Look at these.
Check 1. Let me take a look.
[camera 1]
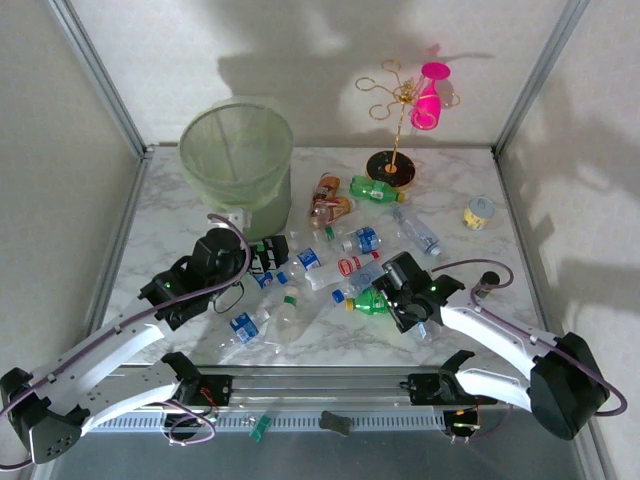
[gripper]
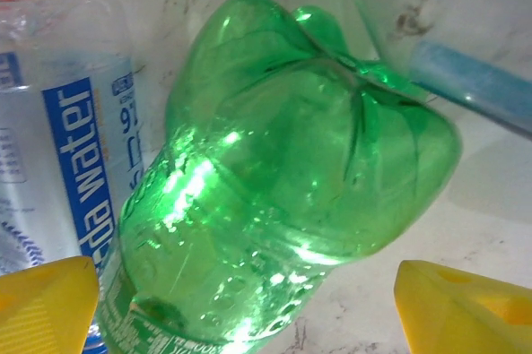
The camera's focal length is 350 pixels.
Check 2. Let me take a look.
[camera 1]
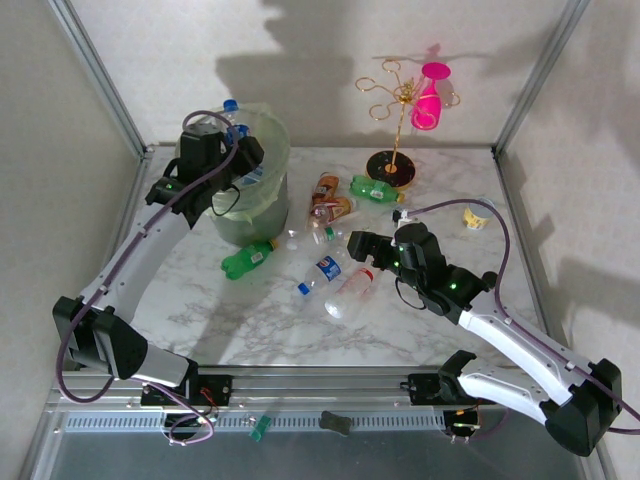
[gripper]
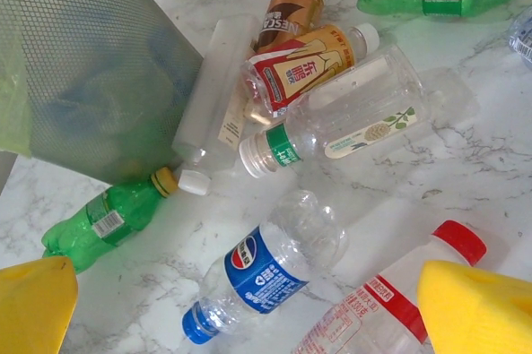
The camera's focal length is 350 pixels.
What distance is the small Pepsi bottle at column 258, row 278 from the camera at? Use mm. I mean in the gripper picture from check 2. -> The camera is 257 millimetres from the small Pepsi bottle at column 258, row 278.
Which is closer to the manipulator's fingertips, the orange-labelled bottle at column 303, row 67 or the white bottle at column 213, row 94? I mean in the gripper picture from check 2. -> That's the orange-labelled bottle.
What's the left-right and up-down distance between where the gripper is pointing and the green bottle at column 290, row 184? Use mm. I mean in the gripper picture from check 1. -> Move 9 millimetres to the right and 32 millimetres up to align with the green bottle at column 290, row 184.
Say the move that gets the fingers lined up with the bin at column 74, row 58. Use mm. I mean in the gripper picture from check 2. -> Shift 138 millimetres to the left and 15 millimetres up.
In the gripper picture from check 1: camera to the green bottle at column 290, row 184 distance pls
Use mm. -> 75 millimetres from the camera.
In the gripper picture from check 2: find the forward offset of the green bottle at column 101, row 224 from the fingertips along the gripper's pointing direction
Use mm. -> Around 232 millimetres to go.
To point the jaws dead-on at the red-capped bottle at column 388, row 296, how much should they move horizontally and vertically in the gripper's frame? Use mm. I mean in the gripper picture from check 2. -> Slide 89 millimetres to the right and 108 millimetres down.
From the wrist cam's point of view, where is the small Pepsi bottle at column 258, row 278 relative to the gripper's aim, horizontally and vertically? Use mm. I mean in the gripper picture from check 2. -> 8 millimetres to the right and 126 millimetres down, then it's aligned.
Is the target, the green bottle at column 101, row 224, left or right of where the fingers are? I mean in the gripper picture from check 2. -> Left!
